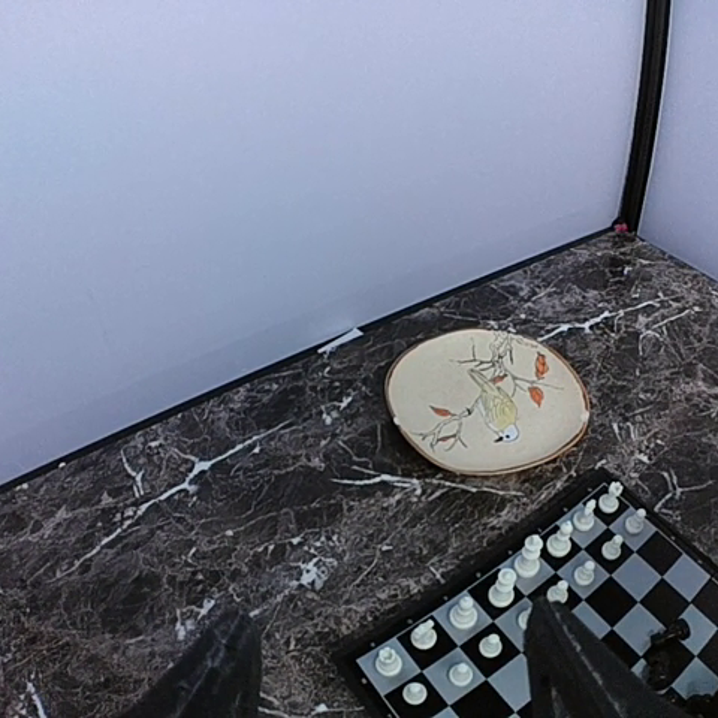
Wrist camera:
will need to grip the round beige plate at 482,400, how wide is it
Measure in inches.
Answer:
About 7.8 in.
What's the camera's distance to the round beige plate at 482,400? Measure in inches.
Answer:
About 19.9 in.
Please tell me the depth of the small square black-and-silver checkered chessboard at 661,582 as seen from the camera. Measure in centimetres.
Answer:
About 33.4 cm.
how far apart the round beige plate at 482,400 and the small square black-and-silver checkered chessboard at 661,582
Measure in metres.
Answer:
About 0.247 m.
